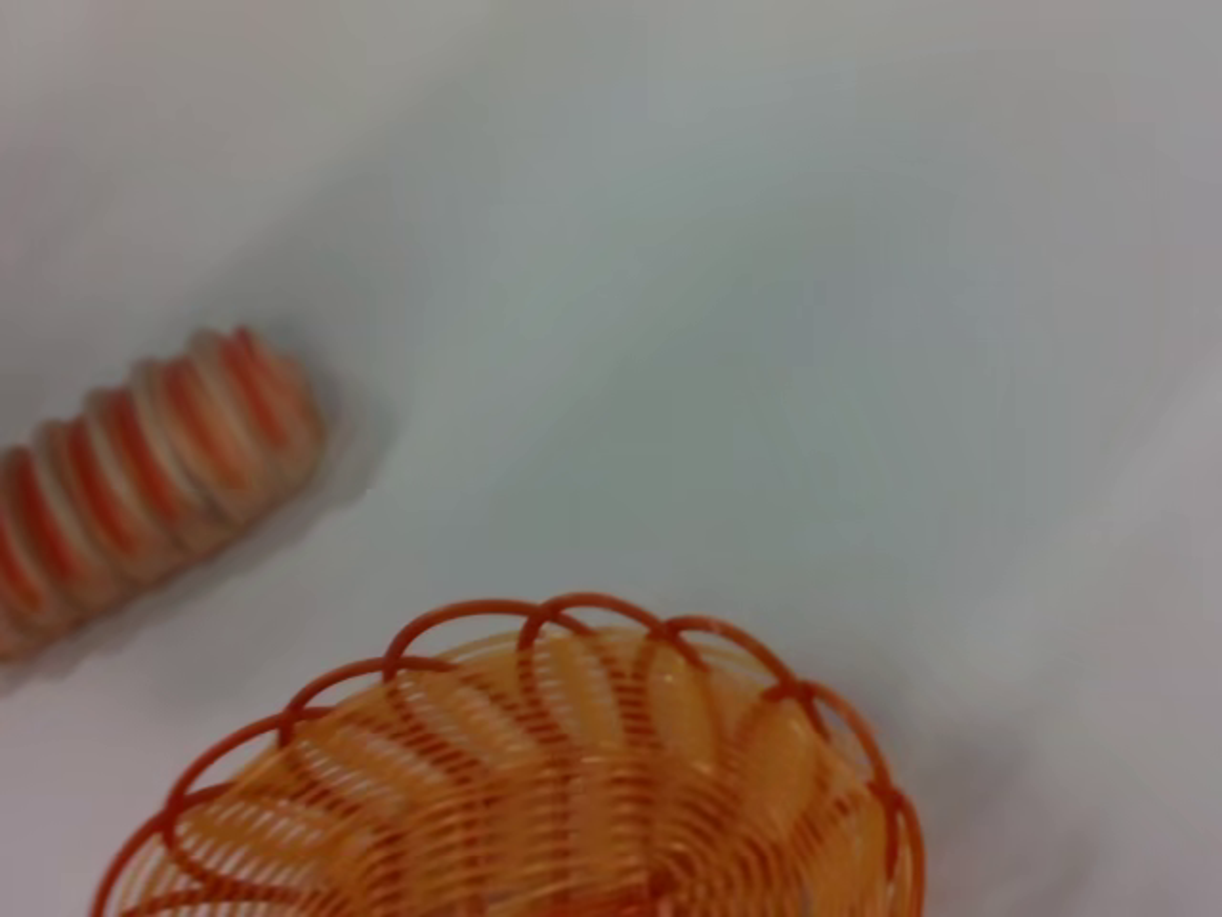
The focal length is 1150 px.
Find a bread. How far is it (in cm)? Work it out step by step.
Position in the image: (134, 480)
Opposite edges: (86, 398), (183, 571)
Apparent size = sqrt((183 - 86)^2 + (571 - 398)^2) = 198 px
Actual size ≈ 6.2 cm
Distance = focal length * actual size / apparent size = 1150 * 6.2 / 198 = 36.0 cm
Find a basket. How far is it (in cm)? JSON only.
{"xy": [556, 767], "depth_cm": 28.1}
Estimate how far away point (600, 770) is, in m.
0.279
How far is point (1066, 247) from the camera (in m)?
0.324
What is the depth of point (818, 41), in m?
0.390
